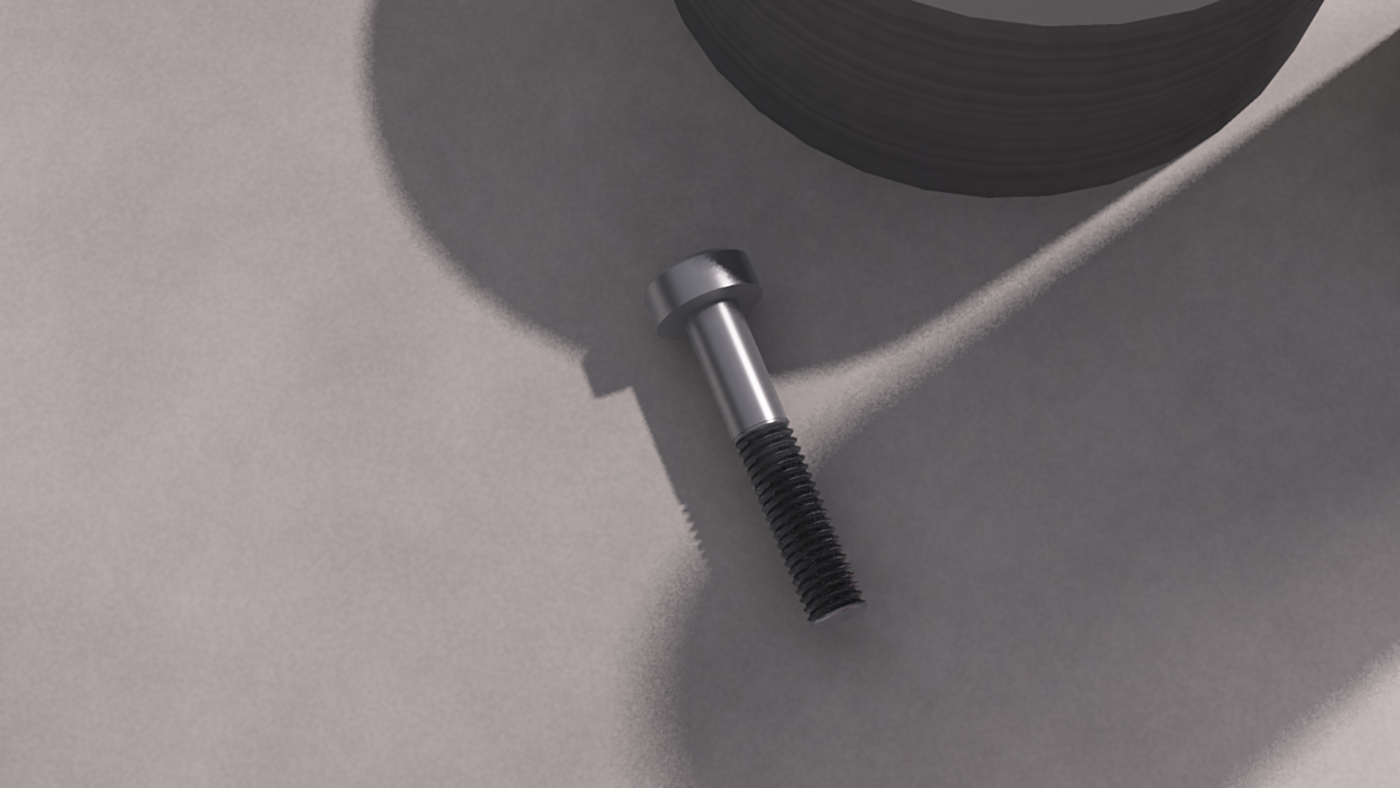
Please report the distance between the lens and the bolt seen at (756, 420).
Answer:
246mm
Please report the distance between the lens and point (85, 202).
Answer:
268mm
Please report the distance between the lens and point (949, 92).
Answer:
241mm
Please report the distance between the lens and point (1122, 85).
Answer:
239mm
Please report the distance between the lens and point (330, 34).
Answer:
277mm
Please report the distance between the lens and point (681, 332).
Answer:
258mm
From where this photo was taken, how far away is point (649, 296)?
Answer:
252mm
